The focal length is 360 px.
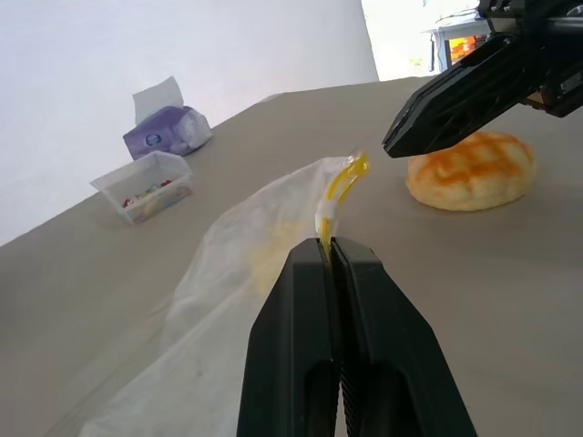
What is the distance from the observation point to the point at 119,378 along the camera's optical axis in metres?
0.218

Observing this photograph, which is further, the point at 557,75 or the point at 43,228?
the point at 43,228

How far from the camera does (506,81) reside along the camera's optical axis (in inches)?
6.14

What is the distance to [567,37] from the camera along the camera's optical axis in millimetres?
143

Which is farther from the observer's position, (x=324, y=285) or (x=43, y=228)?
(x=43, y=228)

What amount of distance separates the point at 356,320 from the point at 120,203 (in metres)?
0.503

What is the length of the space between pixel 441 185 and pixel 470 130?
0.331 ft

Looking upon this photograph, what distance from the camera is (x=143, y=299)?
28.4cm

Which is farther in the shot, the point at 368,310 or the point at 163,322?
the point at 163,322

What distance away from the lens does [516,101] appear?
160 mm

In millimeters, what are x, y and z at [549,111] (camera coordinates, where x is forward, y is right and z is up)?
(164, 118, 51)

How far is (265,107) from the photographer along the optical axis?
2.523ft

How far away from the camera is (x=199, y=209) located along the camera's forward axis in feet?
1.366

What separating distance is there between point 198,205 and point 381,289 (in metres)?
0.385

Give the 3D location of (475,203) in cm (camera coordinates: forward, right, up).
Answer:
(25.4, 13.0, 1.3)

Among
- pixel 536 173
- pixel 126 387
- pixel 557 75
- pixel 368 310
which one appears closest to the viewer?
pixel 368 310

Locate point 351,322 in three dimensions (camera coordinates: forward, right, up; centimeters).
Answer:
(6.7, 1.1, -1.9)

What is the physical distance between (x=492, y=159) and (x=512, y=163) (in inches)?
0.51

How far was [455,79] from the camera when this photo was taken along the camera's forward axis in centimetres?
16.0

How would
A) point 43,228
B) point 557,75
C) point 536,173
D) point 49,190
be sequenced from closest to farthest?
1. point 557,75
2. point 536,173
3. point 43,228
4. point 49,190

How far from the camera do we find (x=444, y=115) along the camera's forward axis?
0.163m

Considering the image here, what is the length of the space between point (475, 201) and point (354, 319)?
0.740 feet
